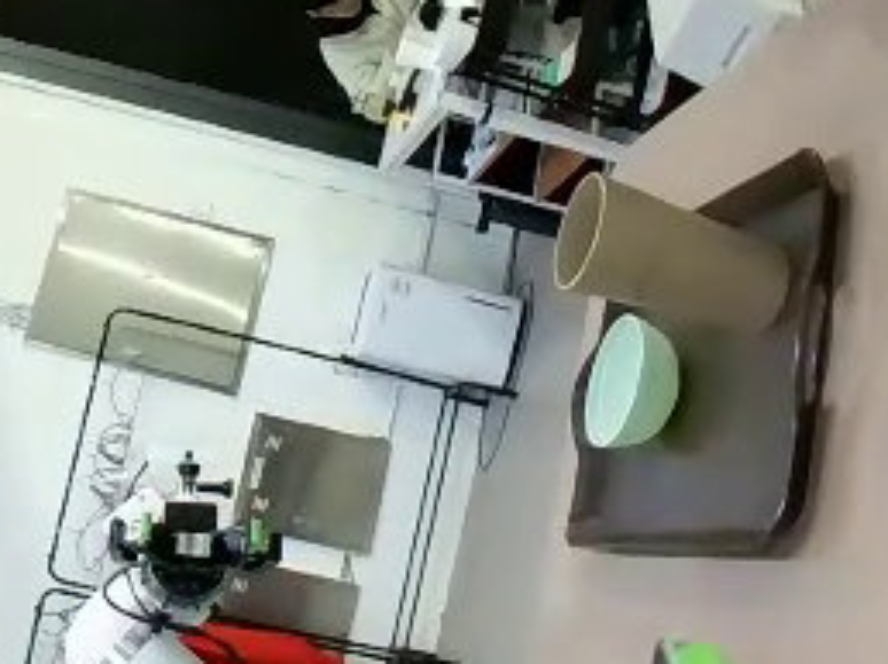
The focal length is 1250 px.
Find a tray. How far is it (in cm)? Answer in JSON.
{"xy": [717, 486], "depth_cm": 89.2}
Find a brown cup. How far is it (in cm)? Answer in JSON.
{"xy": [628, 245], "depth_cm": 82.4}
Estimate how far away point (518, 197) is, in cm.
382.4
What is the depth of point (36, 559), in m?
4.153
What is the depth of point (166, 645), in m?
1.227
